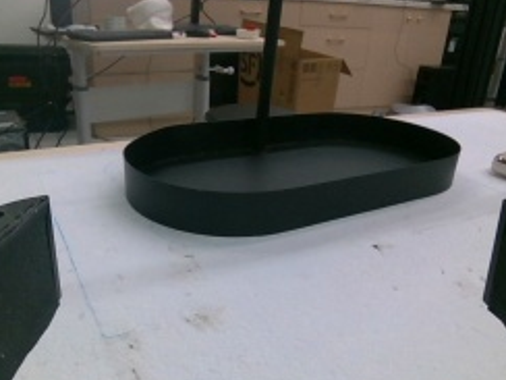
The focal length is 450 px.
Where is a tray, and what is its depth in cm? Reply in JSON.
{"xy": [343, 165], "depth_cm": 41.5}
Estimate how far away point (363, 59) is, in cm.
308.9
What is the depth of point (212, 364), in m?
0.184
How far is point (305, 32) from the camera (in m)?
2.833
